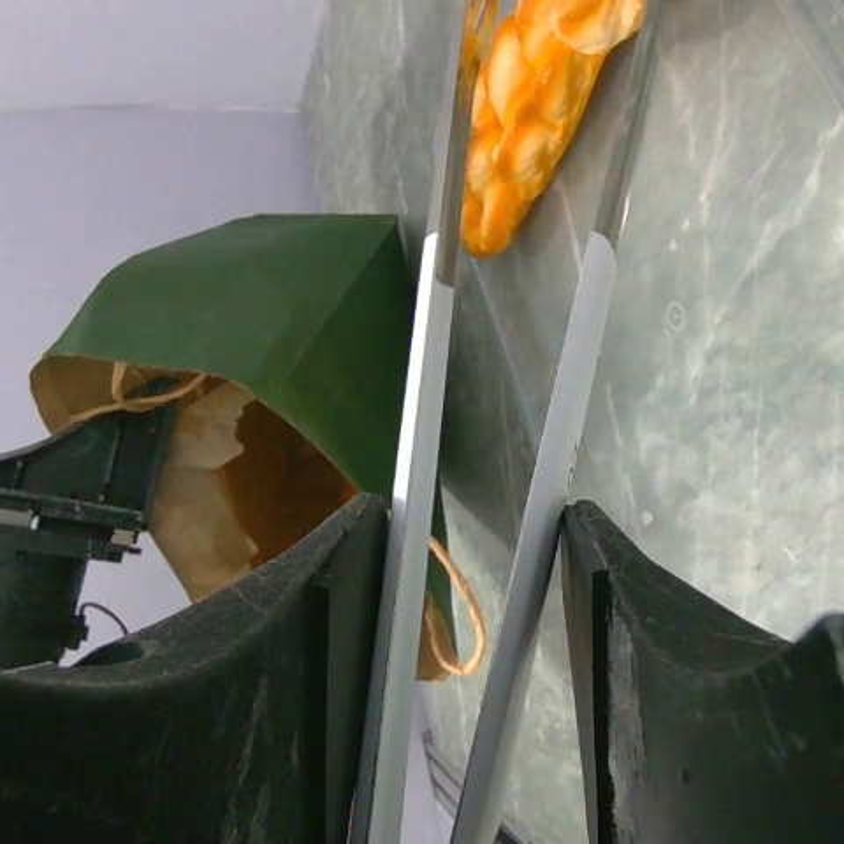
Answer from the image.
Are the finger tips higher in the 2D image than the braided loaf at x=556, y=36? No.
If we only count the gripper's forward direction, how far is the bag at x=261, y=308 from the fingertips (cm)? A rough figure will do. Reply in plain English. In the gripper's forward direction, the gap from the tips to the bag at x=261, y=308 measures 22 cm.
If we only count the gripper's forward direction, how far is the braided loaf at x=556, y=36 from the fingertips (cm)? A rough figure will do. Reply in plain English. In the gripper's forward direction, the gap from the tips to the braided loaf at x=556, y=36 measures 19 cm.
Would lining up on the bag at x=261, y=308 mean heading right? No.
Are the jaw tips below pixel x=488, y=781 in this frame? No.
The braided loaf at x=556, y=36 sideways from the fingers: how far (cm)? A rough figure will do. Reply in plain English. The left-right offset of the braided loaf at x=556, y=36 with respect to the end effector is 2 cm to the right.
